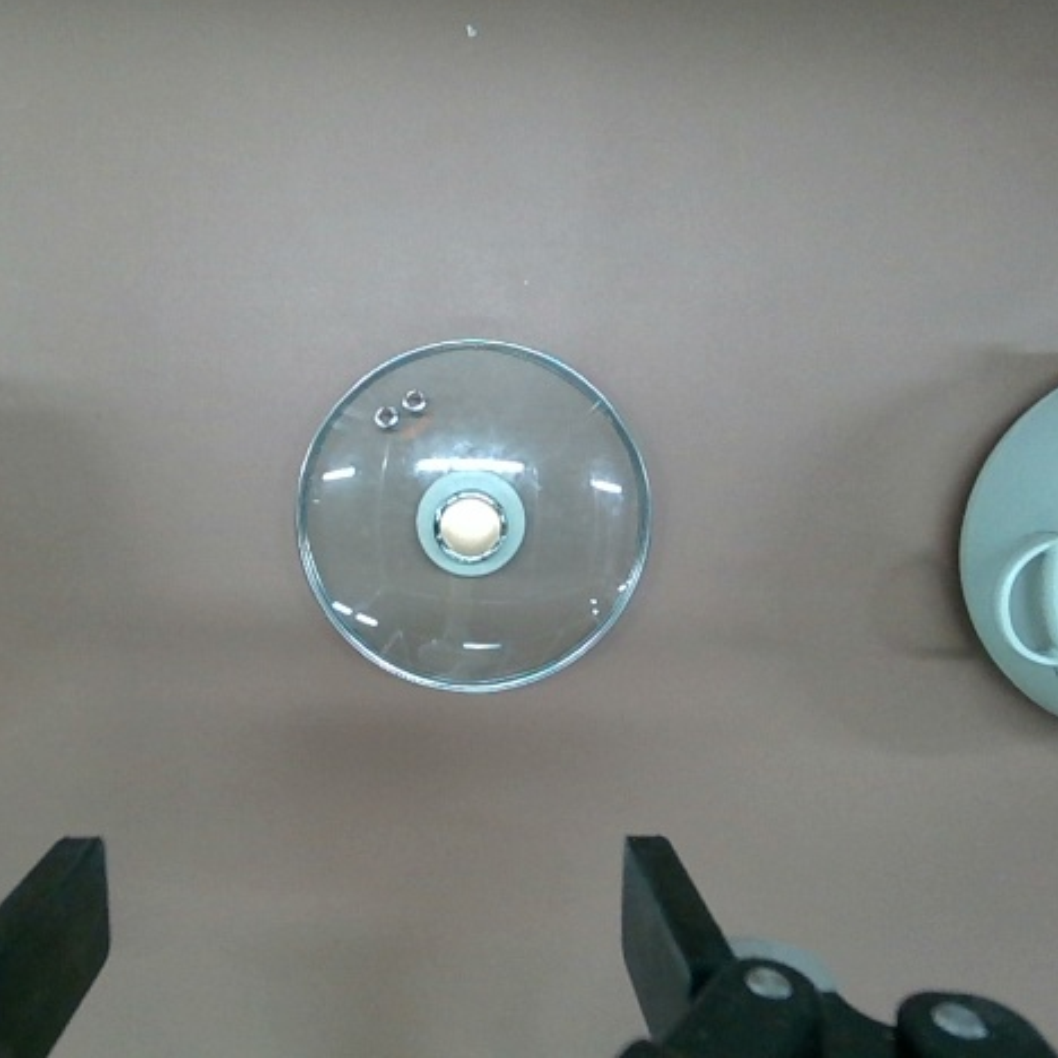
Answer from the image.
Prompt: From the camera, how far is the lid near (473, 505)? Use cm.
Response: Its depth is about 57.0 cm.

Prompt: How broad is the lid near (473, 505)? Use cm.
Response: Roughly 24.0 cm.

